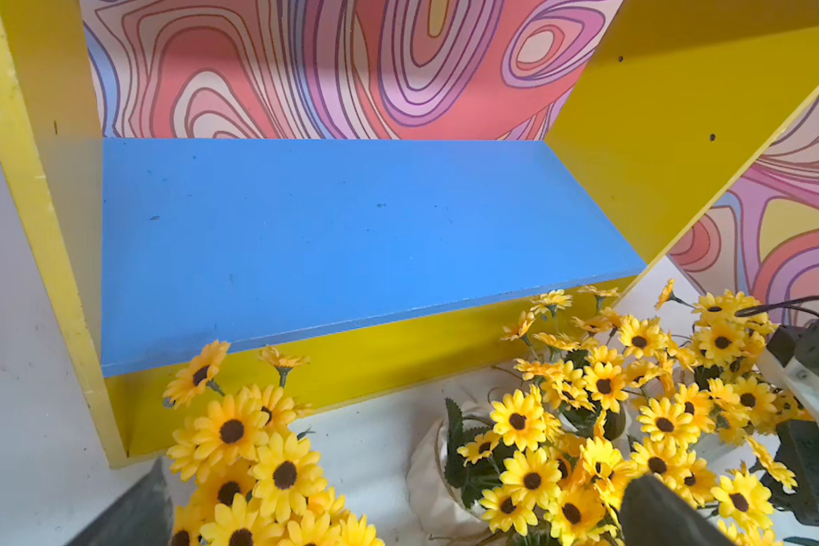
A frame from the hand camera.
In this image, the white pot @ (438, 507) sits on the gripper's right.
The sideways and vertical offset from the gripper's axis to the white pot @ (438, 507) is 3.6 centimetres right and 25.4 centimetres down.
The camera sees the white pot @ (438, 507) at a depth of 36.4 centimetres.
